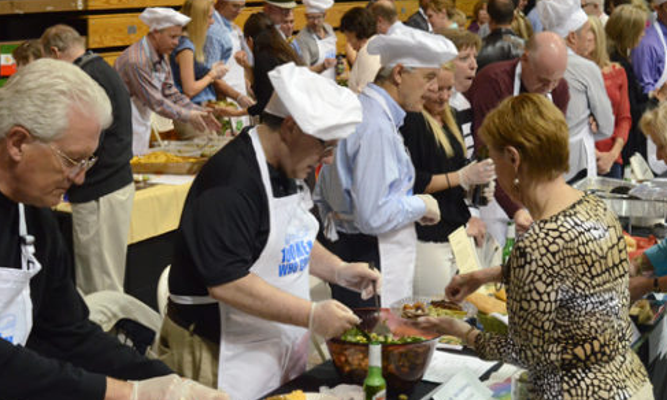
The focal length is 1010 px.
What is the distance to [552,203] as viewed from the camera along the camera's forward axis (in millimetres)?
2216

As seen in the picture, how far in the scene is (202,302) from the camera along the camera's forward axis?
2.65 metres

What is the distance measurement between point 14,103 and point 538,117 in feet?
3.63

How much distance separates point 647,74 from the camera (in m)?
7.15

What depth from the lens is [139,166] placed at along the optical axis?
5.71 metres

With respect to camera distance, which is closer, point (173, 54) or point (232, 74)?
point (173, 54)

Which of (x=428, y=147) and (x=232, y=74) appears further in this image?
(x=232, y=74)

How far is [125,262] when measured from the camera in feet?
17.1

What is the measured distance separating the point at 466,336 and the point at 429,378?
28cm

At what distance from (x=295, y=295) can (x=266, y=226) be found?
0.22 metres

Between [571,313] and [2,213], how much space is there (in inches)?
46.0

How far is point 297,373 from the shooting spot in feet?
9.28

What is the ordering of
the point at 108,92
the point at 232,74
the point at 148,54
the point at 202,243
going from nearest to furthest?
1. the point at 202,243
2. the point at 108,92
3. the point at 148,54
4. the point at 232,74

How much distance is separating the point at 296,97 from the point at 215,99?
181 inches

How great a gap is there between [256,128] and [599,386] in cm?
107

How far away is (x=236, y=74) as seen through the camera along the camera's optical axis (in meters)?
7.75

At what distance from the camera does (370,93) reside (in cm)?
346

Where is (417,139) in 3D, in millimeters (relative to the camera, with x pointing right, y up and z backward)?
(308, 225, -3745)

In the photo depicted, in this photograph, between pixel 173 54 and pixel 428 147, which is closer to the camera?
pixel 428 147

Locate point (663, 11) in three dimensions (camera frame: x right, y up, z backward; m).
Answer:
(2.40, 1.37, -7.42)

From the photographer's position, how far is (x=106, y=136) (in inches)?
190

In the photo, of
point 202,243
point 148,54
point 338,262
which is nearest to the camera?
point 202,243

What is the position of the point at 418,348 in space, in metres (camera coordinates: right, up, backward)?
(0.21, -0.37, -2.51)
